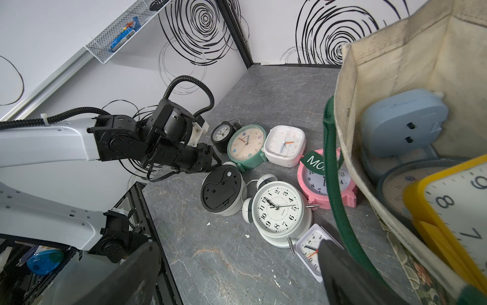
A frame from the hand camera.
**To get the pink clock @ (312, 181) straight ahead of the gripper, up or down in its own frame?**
down

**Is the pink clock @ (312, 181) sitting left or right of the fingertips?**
right

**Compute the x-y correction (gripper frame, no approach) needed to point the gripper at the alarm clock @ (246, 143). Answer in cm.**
1.8 cm right, 11.0 cm down

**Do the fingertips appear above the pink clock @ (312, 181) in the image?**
nope

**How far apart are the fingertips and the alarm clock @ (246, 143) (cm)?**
40.0 cm

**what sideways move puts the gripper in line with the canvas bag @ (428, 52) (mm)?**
235 mm right

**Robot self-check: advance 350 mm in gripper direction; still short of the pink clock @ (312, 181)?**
nope

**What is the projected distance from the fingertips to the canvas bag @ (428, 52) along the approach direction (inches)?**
7.1 in

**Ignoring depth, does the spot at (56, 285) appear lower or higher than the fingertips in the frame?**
lower

